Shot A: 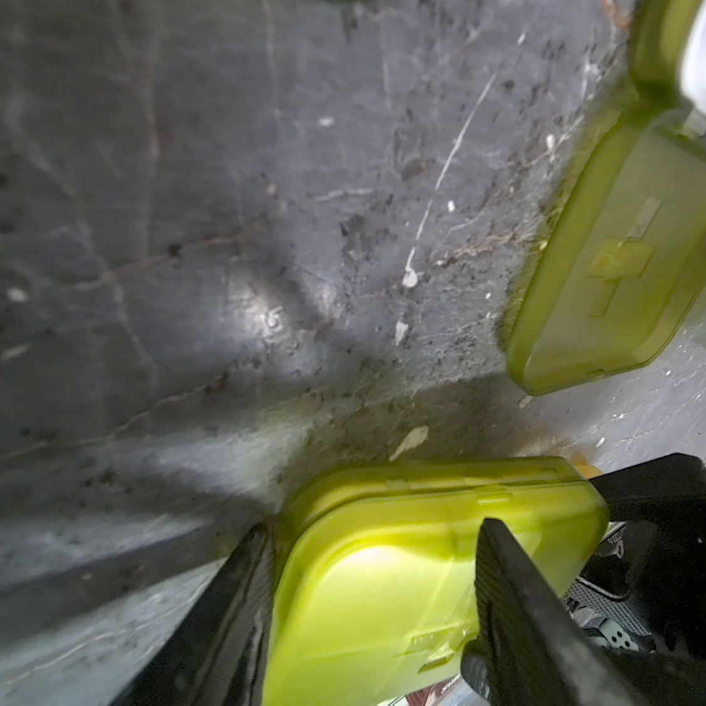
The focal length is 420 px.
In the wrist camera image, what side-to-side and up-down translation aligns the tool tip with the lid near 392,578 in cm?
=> The in-plane displacement between the gripper axis and the lid near 392,578 amounts to 0.4 cm to the right and 0.4 cm down.
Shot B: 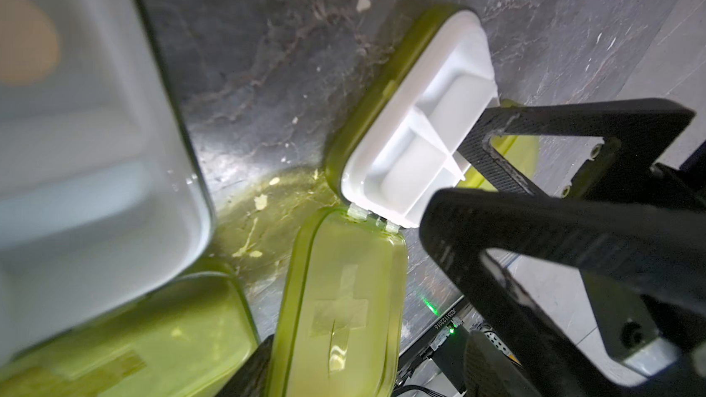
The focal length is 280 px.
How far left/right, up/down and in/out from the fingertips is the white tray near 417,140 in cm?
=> The three-part move needed to put the fingertips on the white tray near 417,140 is 1.5 cm to the right, 5.9 cm up and 3.4 cm forward.
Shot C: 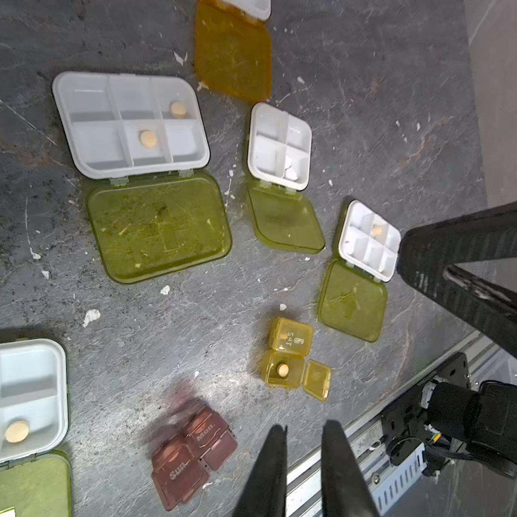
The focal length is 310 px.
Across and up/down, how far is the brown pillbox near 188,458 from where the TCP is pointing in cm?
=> For the TCP to aim directly at the brown pillbox near 188,458, the required in-plane correction is 8.2 cm to the left and 12.5 cm down.
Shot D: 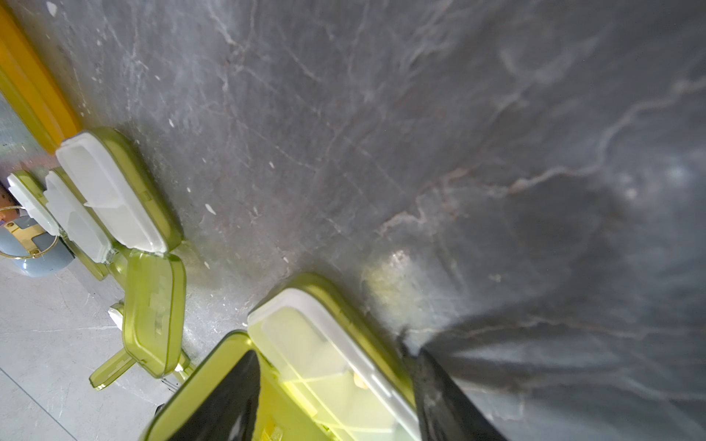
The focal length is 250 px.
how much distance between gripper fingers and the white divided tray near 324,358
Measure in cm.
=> Straight-line range from the fingertips to the white divided tray near 324,358: 1.0 cm.
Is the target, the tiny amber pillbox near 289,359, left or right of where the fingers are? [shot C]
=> Compared with the jaws, the tiny amber pillbox near 289,359 is off to the left.
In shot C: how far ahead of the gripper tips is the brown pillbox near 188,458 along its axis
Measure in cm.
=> The fingertips would come level with the brown pillbox near 188,458 after a forward move of 7.8 cm.
